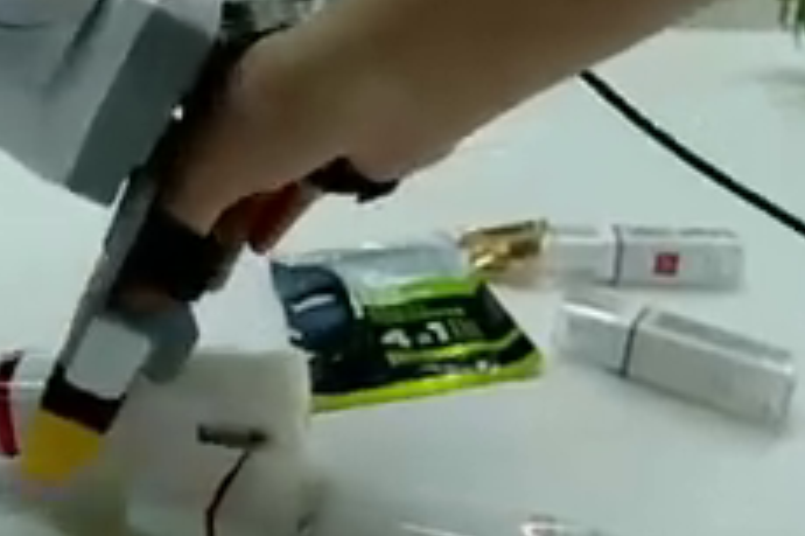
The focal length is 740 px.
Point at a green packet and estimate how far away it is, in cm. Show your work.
Location: (390, 324)
Edge pixels: (292, 336), (503, 303)
Size in the image = sqrt((503 - 292)**2 + (336 - 303)**2) = 214 px
True size ~ 11.5 cm
Depth = focal length * true size / size in the image = 740 * 11.5 / 214 = 39.8 cm
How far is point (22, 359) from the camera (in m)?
0.29
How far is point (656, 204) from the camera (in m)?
0.52
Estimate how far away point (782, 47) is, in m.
1.23
